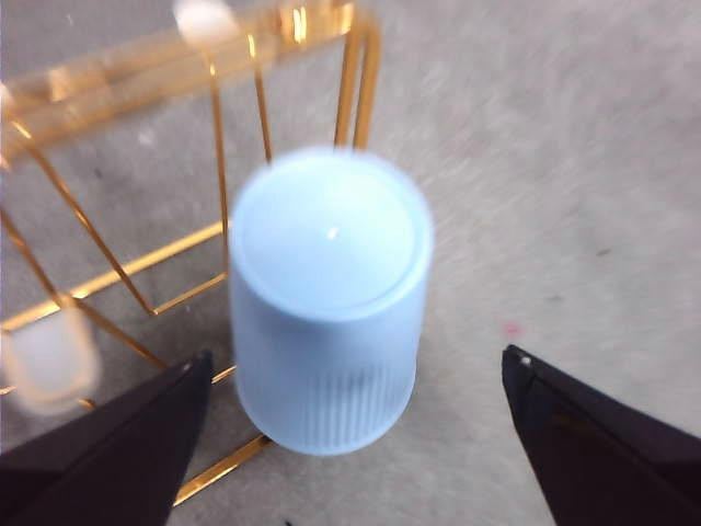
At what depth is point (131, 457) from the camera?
0.093 metres

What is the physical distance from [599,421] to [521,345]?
21.0 centimetres

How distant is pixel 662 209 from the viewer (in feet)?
1.160

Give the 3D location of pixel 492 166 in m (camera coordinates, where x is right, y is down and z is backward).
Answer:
(0.096, -0.070, -0.359)

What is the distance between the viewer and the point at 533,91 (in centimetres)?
40.1

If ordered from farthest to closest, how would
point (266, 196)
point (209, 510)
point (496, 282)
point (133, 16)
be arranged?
point (133, 16) → point (496, 282) → point (209, 510) → point (266, 196)

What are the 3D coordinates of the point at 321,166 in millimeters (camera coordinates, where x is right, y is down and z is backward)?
(-11, -29, -148)

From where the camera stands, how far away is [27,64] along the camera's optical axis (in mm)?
367

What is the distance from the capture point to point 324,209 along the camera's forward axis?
0.461 feet

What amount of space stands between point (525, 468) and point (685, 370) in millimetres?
120

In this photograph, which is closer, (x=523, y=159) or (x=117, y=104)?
(x=117, y=104)

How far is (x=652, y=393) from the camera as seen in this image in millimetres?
286

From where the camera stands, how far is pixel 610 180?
36.2cm

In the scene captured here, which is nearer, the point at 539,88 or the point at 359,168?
the point at 359,168

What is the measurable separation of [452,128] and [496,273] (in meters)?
0.123

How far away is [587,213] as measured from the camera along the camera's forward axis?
1.132ft

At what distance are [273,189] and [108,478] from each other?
8.3 cm

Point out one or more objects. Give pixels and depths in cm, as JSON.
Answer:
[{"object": "rack", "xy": [220, 66], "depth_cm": 15.6}]
